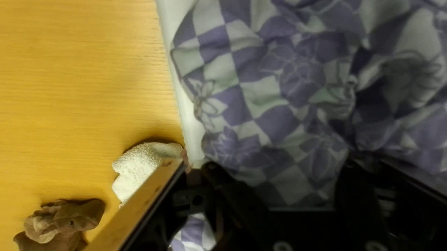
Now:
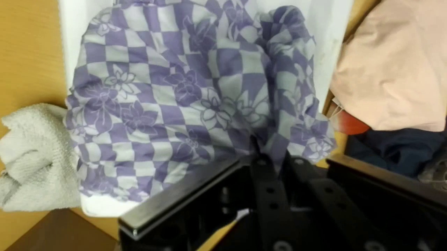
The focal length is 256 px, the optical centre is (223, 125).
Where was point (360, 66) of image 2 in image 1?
out of view
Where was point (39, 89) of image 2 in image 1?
[139, 126]
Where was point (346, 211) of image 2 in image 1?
on the gripper
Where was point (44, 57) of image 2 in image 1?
[138, 92]
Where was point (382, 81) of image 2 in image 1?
out of view
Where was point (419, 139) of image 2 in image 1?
out of view
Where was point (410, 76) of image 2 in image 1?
out of view
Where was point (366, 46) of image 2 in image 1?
out of view
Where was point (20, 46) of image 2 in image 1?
[114, 86]
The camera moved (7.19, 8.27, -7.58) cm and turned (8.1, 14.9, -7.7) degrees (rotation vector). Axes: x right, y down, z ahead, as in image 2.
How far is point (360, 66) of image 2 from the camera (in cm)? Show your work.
Same point in image 1: out of view, so can't triangulate
Depth ≈ 39.8 cm
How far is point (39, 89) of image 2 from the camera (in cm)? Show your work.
Same point in image 1: (139, 126)
Lens distortion: small
Without the rotation = (139, 126) rotated by (-8.1, -14.9, 7.7) degrees = (53, 147)
Parallax in y = 147 - 89 = 58 px
Pixels from centre = 147 - 125 = 22 px
Depth = (focal length · move down - pixels from centre · move ahead) / parallax = (256 · 8.27 - 22 · (-7.58)) / 58 = (2117.12 - (-166.76)) / 58 = 2283.88 / 58 = 39.4 cm
